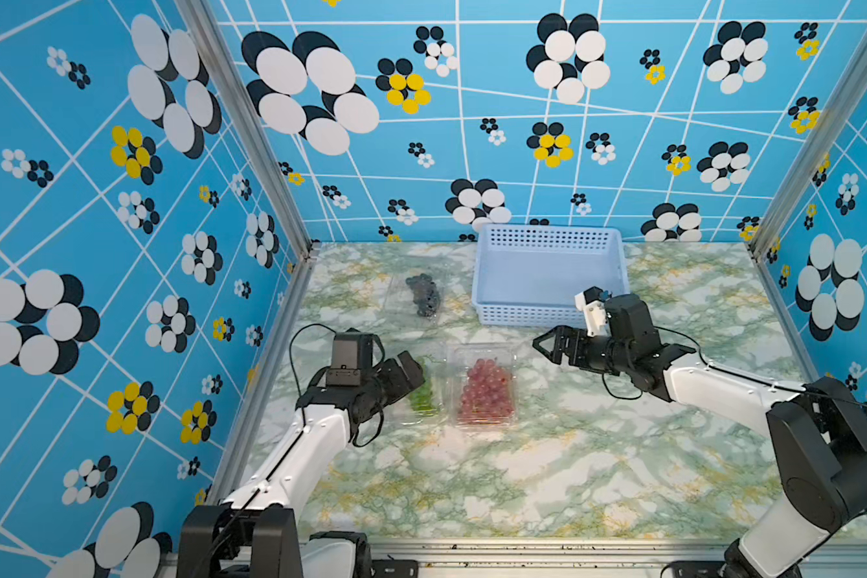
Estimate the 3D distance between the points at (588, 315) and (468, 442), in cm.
33.3
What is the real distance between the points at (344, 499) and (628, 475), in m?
0.509
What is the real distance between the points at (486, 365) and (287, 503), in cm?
56.0
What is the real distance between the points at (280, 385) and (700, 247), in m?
1.045
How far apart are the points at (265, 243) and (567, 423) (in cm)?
78.7
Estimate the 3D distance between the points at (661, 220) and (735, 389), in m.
0.736
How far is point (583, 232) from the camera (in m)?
1.166
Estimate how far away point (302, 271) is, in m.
1.240
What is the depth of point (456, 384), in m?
0.944
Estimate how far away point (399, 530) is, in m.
0.811
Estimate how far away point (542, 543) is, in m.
0.817
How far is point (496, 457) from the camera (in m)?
0.889
